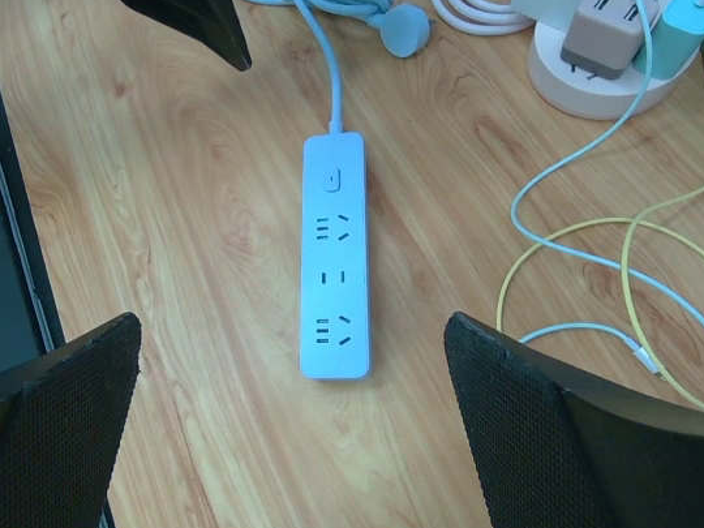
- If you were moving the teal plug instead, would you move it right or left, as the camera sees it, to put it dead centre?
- Left
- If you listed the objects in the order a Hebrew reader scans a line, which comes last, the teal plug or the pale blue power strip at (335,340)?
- The pale blue power strip
